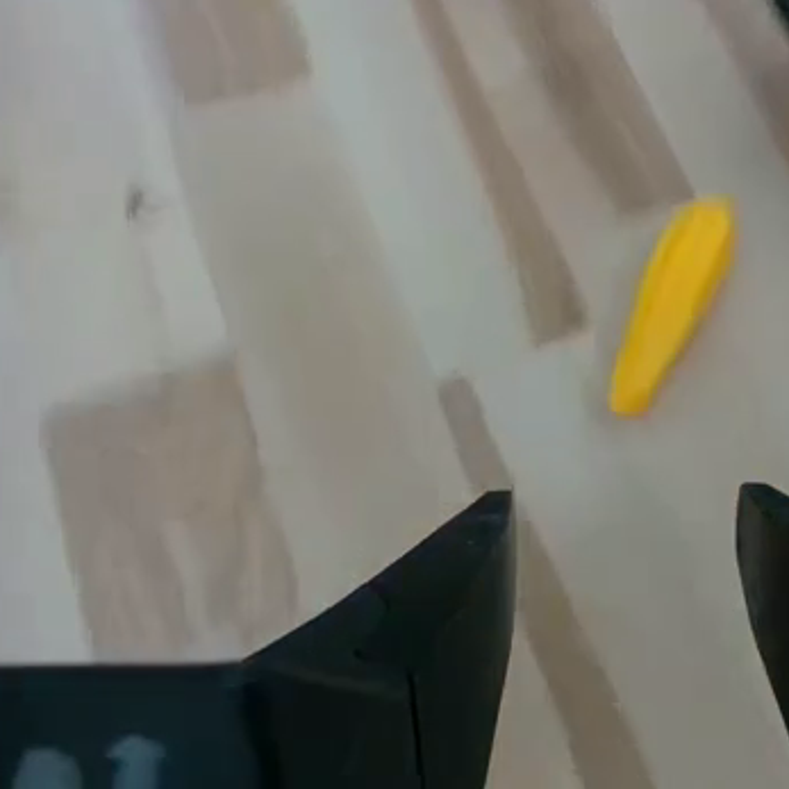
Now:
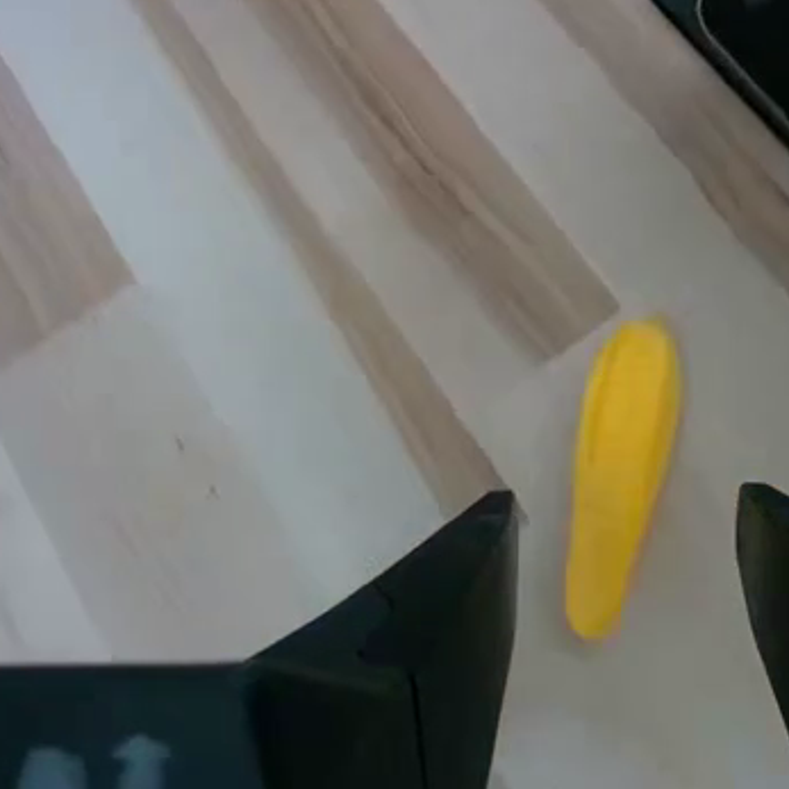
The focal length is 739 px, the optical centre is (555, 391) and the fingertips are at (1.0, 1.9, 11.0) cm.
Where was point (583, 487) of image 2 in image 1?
[648, 300]
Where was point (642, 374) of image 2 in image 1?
[704, 238]
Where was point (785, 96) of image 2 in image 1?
out of view
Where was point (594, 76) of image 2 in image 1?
[716, 43]
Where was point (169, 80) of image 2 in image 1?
out of view
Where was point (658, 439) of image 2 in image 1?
[706, 287]
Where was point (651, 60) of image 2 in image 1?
[759, 33]
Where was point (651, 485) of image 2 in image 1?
[697, 315]
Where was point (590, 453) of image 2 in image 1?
[654, 286]
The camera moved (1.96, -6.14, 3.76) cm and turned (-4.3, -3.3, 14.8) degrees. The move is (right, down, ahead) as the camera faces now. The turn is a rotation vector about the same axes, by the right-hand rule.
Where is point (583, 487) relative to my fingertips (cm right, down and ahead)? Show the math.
Match in image 1: (648, 300)
Lens distortion: small
With the camera's turn undone = (648, 300) rotated by (4.3, 3.3, -14.8) degrees = (658, 216)
Shift in y = 216 - 487 = -271 px
Pixels from centre = 216 - 391 = -175 px
Depth = (focal length * move down - pixels from centre * move ahead) / shift = (739 * (-6.14) - (-175) * 3.76) / (-271) = (-4537.46 - (-658)) / (-271) = -3879.46 / (-271) = 14.3 cm
Right of the camera = (x - centre x) * depth / focal length = (583 - 555) * 14.3 / 739 = 0.5 cm
Down from the camera = (y - centre y) * depth / focal length = (487 - 391) * 14.3 / 739 = 1.9 cm
Offset = (right, down, depth) - fingertips = (0.5, 1.9, 14.3) - (1.0, 1.9, 11.0) = (-0.5, 0.0, 3.3) cm
Between the fingers? no
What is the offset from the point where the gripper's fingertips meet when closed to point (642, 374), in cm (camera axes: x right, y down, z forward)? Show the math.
Match in image 1: (704, 238)
Lens distortion: small
With the camera's turn undone = (704, 238) rotated by (4.3, 3.3, -14.8) degrees = (699, 138)
Shift in y = 138 - 374 = -236 px
Pixels from centre = 138 - 391 = -253 px
Depth = (focal length * move down - pixels from centre * move ahead) / shift = (739 * (-6.14) - (-253) * 3.76) / (-236) = (-4537.46 - (-951.28)) / (-236) = -3586.18 / (-236) = 15.2 cm
Right of the camera = (x - centre x) * depth / focal length = (642 - 555) * 15.2 / 739 = 1.8 cm
Down from the camera = (y - centre y) * depth / focal length = (374 - 391) * 15.2 / 739 = -0.3 cm
Offset = (right, down, depth) - fingertips = (1.8, -0.3, 15.2) - (1.0, 1.9, 11.0) = (0.8, -2.2, 4.2) cm
Between the fingers? no
